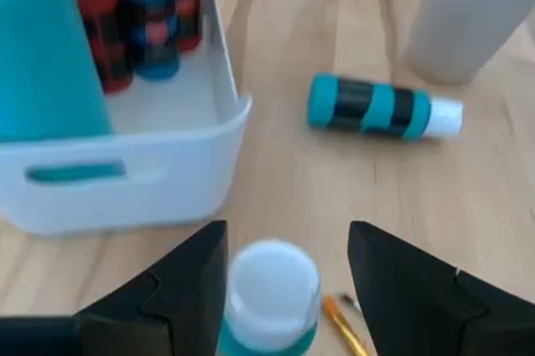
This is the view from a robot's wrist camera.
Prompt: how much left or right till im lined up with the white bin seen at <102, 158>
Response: 7.1 cm left

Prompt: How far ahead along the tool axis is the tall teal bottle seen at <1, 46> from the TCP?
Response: 3.9 cm

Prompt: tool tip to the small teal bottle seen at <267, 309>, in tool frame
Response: 0.6 cm left, 1.8 cm down, 0.6 cm back

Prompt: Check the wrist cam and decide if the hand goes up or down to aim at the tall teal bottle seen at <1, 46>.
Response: up

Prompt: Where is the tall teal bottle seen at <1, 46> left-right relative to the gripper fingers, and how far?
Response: 9.2 cm left

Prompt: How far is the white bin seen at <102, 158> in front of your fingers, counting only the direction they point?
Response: 5.5 cm

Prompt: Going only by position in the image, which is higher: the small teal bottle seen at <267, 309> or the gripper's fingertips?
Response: the gripper's fingertips

